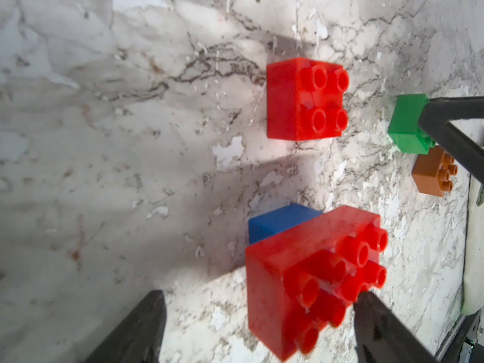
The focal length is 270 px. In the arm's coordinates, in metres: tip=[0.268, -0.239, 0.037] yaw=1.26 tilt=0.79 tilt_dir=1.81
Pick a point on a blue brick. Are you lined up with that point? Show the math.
Blue brick: at (281, 223)
Spot straight below the gripper: (257, 301)
Offset right in the picture ~ 0.022 m
Offset up in the picture ~ 0.019 m
Picture right, in the arm's axes = (cos(yaw), sin(yaw)) = (cos(1.26), sin(1.26)) = (0.306, 0.952)
Picture up, in the arm's axes = (-sin(yaw), cos(yaw)) = (-0.952, 0.306)
Move = offset right * picture right + offset up * picture up = 0.022 * (0.306, 0.952) + 0.019 * (-0.952, 0.306) = (-0.011, 0.027) m
New position = tip + move = (0.268, -0.239) + (-0.011, 0.027) = (0.257, -0.212) m
Distance to move = sqrt((-0.011)**2 + 0.027**2) = 0.029 m
Lined up (within 0.02 m)? 0.029 >= 0.02, so no
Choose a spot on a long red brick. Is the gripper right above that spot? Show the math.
Long red brick: at (313, 278)
Spot straight below the gripper: (257, 301)
Offset right in the picture ~ 0.007 m
Offset up in the picture ~ 0.013 m
Picture right, in the arm's axes = (cos(yaw), sin(yaw)) = (cos(1.26), sin(1.26)) = (0.306, 0.952)
Picture up, in the arm's axes = (-sin(yaw), cos(yaw)) = (-0.952, 0.306)
Move = offset right * picture right + offset up * picture up = 0.007 * (0.306, 0.952) + 0.013 * (-0.952, 0.306) = (-0.010, 0.011) m
New position = tip + move = (0.268, -0.239) + (-0.010, 0.011) = (0.258, -0.228) m
Distance to move = sqrt((-0.010)**2 + 0.011**2) = 0.015 m
Lined up (within 0.02 m)? 0.015 < 0.02, so yes
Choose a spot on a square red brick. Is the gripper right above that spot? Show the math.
Square red brick: at (303, 98)
Spot straight below the gripper: (257, 301)
Offset right in the picture ~ 0.026 m
Offset up in the picture ~ 0.068 m
Picture right, in the arm's axes = (cos(yaw), sin(yaw)) = (cos(1.26), sin(1.26)) = (0.306, 0.952)
Picture up, in the arm's axes = (-sin(yaw), cos(yaw)) = (-0.952, 0.306)
Move = offset right * picture right + offset up * picture up = 0.026 * (0.306, 0.952) + 0.068 * (-0.952, 0.306) = (-0.057, 0.046) m
New position = tip + move = (0.268, -0.239) + (-0.057, 0.046) = (0.211, -0.193) m
Distance to move = sqrt((-0.057)**2 + 0.046**2) = 0.073 m
Lined up (within 0.02 m)? 0.073 >= 0.02, so no
